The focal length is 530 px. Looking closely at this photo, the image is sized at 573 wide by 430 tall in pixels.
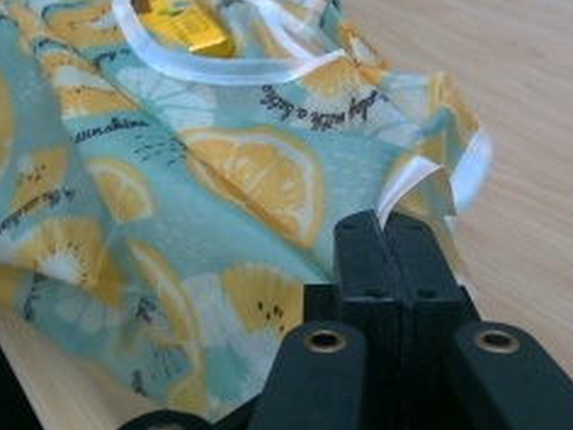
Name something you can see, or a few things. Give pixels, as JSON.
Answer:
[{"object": "fruit-print cloth", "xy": [120, 173]}]

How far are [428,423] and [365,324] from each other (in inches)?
0.71

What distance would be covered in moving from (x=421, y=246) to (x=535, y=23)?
0.442 meters

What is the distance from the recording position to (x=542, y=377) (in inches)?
2.32

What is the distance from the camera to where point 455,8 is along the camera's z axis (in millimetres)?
481

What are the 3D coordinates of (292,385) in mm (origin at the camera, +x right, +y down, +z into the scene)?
(1, 20, 61)

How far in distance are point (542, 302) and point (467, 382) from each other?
0.192 metres

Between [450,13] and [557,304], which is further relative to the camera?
[450,13]

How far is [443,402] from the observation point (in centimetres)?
7.6

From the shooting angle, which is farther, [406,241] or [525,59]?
[525,59]

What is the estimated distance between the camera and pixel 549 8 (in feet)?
1.550

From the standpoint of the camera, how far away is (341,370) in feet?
0.208

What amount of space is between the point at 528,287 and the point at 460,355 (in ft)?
0.633

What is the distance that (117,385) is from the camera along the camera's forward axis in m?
0.210

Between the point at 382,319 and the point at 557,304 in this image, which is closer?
the point at 382,319

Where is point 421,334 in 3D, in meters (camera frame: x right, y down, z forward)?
(0.020, 0.018, 0.077)

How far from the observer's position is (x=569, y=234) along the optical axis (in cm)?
25.8

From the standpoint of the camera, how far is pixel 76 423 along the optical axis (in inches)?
7.90
